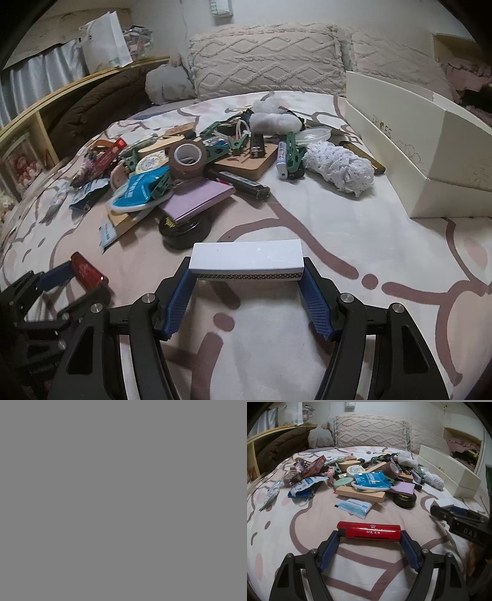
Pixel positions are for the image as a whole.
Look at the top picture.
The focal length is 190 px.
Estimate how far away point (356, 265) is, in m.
0.12
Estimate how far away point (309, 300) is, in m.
0.09
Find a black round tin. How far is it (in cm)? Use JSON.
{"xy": [184, 229], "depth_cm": 15.1}
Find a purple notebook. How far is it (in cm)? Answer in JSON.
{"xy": [197, 200], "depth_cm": 17.0}
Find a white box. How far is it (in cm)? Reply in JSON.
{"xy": [246, 257], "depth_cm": 10.1}
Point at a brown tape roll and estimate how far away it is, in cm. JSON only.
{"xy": [187, 160], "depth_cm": 19.3}
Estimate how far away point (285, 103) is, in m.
0.39
